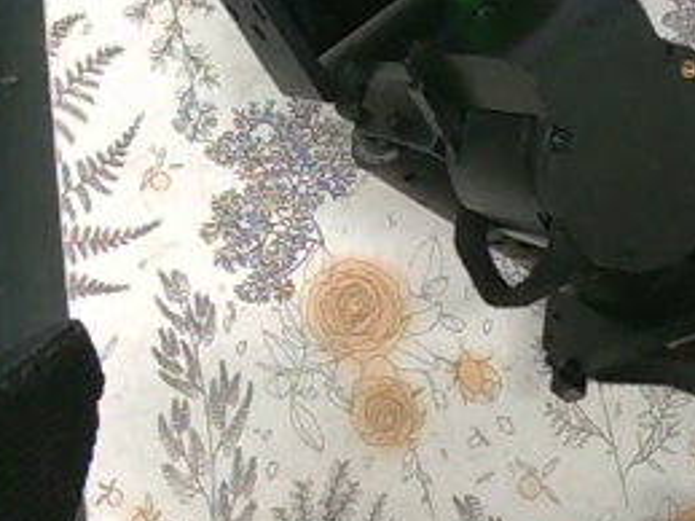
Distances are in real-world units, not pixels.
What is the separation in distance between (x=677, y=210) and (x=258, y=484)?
0.222 metres

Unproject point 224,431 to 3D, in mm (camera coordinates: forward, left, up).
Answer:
(444, 45, -63)

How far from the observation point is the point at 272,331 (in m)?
0.453

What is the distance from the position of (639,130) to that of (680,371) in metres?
0.196

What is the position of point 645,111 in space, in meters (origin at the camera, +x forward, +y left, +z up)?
(0.269, -0.071, 0.035)

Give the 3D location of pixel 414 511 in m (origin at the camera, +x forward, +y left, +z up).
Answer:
(0.449, -0.027, -0.096)

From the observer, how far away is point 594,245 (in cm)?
27.1

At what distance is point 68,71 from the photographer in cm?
45.9

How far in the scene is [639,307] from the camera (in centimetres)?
37.0

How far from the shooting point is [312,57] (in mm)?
314

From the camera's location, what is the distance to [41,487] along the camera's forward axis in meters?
0.133

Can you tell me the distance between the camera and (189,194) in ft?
1.502

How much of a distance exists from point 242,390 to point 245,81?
123 mm

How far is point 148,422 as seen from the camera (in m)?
0.440

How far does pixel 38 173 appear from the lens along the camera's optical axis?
0.453 metres

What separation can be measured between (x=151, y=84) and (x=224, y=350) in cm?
10.9

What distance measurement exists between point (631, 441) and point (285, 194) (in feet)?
0.563
